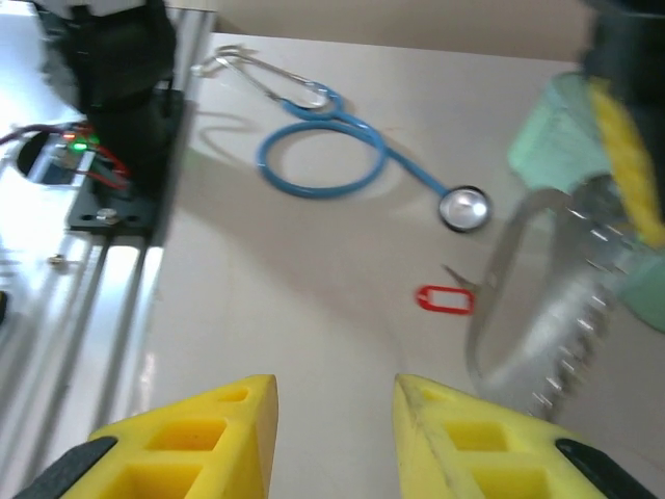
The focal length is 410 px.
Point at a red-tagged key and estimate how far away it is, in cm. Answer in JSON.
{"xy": [434, 298], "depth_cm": 32.8}
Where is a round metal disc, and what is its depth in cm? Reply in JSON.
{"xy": [464, 210], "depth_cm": 37.6}
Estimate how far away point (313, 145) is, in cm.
43.0
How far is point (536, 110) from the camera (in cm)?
40.5
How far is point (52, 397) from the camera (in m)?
0.253
